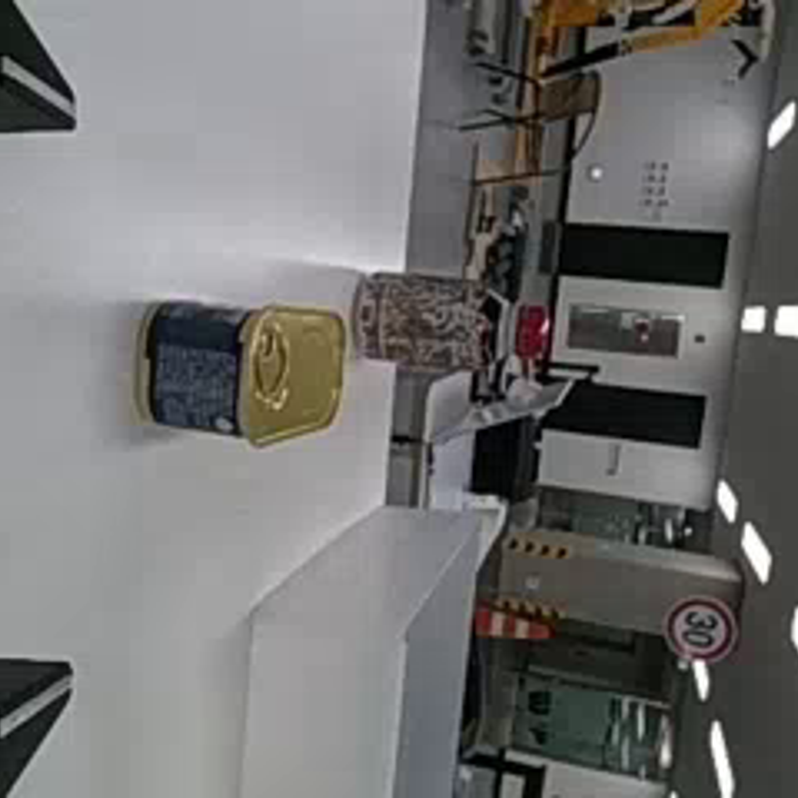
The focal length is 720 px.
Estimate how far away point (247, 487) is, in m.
0.39
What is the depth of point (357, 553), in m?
0.51
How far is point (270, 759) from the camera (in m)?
0.41
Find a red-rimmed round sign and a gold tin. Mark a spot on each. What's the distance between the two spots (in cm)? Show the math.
Red-rimmed round sign: at (703, 630), depth ≈ 465.2 cm
Gold tin: at (290, 337), depth ≈ 30.5 cm
Offset in the image plane ≈ 242.8 cm
Depth offset = 465.2 − 30.5 = 434.7 cm
Straight-line distance = √(offset in the image plane² + depth offset²) = √(242.8² + 434.7²) = 497.9 cm
